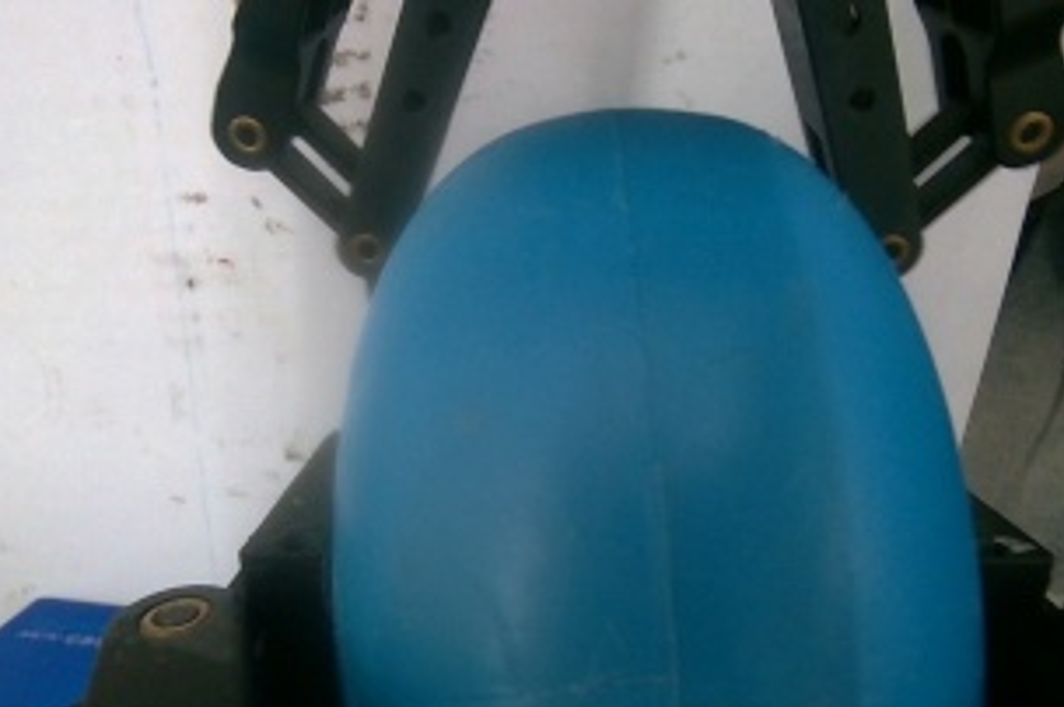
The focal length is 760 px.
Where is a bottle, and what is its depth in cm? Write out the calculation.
Pixel: (649, 460)
Opposite edges: (337, 474), (960, 474)
Apparent size = 960 - 337 = 623 px
Real size ≈ 5.8 cm
Distance from the camera = focal length * real size / apparent size = 760 * 5.8 / 623 = 7.1 cm
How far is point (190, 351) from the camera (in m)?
0.295
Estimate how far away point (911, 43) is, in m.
0.232
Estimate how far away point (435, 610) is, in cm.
6.6
